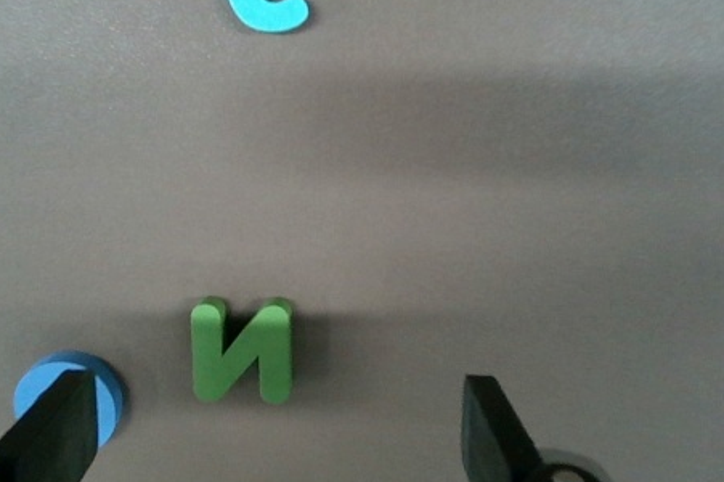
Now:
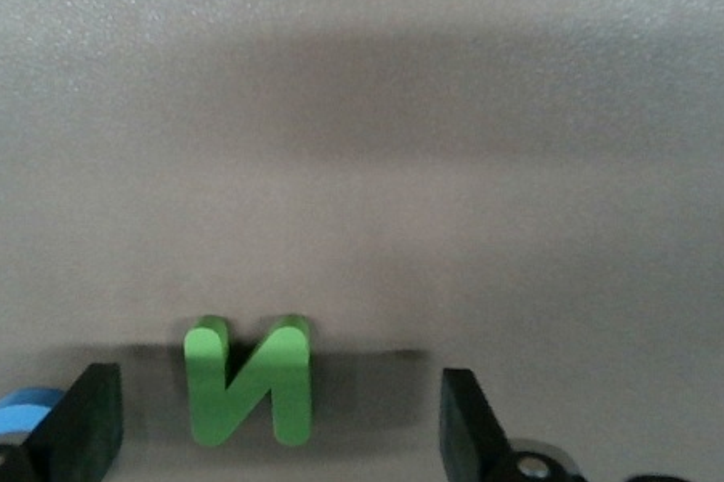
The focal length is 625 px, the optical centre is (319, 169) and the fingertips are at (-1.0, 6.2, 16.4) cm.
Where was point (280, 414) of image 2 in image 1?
[265, 378]
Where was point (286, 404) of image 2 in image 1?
[270, 371]
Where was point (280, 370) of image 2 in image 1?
[266, 342]
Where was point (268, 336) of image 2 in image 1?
[258, 313]
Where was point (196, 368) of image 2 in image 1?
[199, 336]
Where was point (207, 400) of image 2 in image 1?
[206, 364]
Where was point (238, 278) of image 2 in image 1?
[236, 266]
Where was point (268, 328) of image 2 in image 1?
[260, 306]
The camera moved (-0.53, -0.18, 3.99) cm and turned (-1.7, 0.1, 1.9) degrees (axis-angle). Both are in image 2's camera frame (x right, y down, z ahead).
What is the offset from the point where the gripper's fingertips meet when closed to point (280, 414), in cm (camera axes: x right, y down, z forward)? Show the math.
Match in image 1: (265, 378)
Lens distortion: small
With the camera's turn undone = (265, 378) rotated by (1.7, -0.1, -1.9) degrees = (271, 359)
Disparity in y = 359 - 414 = -55 px
Pixels from centre = 359 - 169 = 190 px
Depth = (focal length * move down - pixels from centre * move ahead) / disparity = (625 * (-0.18) - 190 * 3.99) / (-55) = (-112.5 - 758.1) / (-55) = -870.6 / (-55) = 15.8 cm
Right of the camera = (x - centre x) * depth / focal length = (280 - 319) * 15.8 / 625 = -1.0 cm
Down from the camera = (y - centre y) * depth / focal length = (414 - 169) * 15.8 / 625 = 6.2 cm
Offset = (right, down, depth) - fingertips = (-1.0, 6.2, 15.8) - (-1.0, 6.2, 16.4) = (0.0, 0.0, -0.6) cm
Would the fingertips close on that exact spot? yes
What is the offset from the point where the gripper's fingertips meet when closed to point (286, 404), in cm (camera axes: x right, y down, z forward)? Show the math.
Match in image 1: (270, 371)
Lens distortion: small
With the camera's turn undone = (270, 371) rotated by (1.7, -0.1, -1.9) degrees = (276, 352)
Disparity in y = 352 - 404 = -52 px
Pixels from centre = 352 - 169 = 183 px
Depth = (focal length * move down - pixels from centre * move ahead) / disparity = (625 * (-0.18) - 183 * 3.99) / (-52) = (-112.5 - 730.17) / (-52) = -842.67 / (-52) = 16.2 cm
Right of the camera = (x - centre x) * depth / focal length = (286 - 319) * 16.2 / 625 = -0.9 cm
Down from the camera = (y - centre y) * depth / focal length = (404 - 169) * 16.2 / 625 = 6.1 cm
Offset = (right, down, depth) - fingertips = (-0.9, 6.1, 16.2) - (-1.0, 6.2, 16.4) = (0.1, -0.1, -0.2) cm
Would the fingertips close on that exact spot? yes
